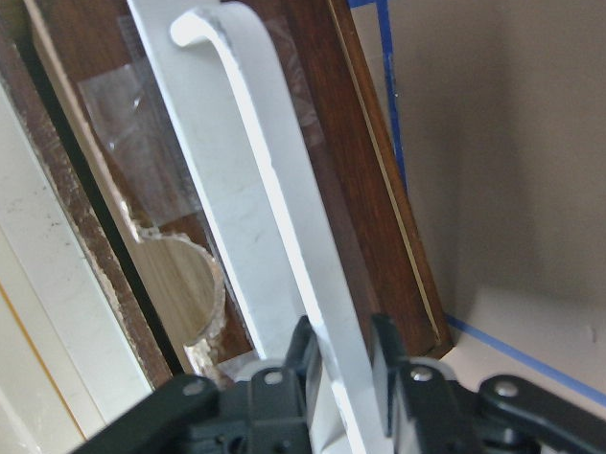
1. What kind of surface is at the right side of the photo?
It is a plain brownish-grey surface with strips of blue tape on it.
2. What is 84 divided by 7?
12
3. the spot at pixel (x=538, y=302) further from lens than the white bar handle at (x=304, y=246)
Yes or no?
yes
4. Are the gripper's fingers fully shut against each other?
No, there's a gap between them
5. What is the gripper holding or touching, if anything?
The gripper has its fingers around a long white handle.
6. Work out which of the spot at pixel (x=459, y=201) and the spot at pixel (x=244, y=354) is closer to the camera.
the spot at pixel (x=244, y=354)
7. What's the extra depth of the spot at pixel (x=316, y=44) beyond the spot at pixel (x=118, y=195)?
approximately 11.7 centimetres
